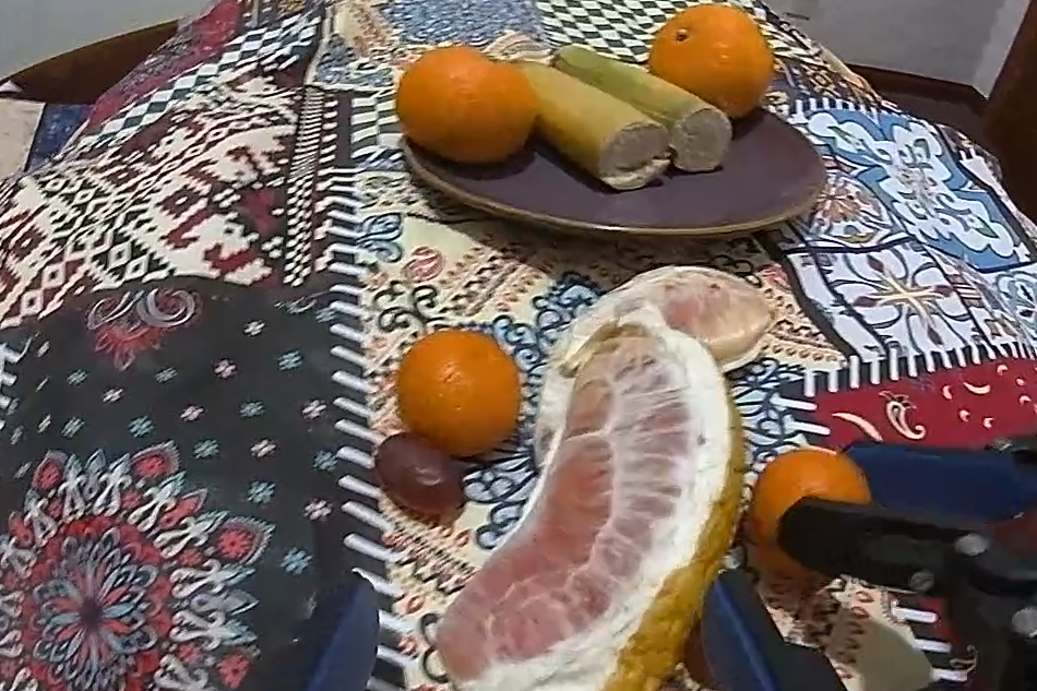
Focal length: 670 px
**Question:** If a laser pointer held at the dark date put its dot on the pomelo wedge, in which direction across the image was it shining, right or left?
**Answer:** right

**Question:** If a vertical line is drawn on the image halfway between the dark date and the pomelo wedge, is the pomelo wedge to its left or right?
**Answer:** right

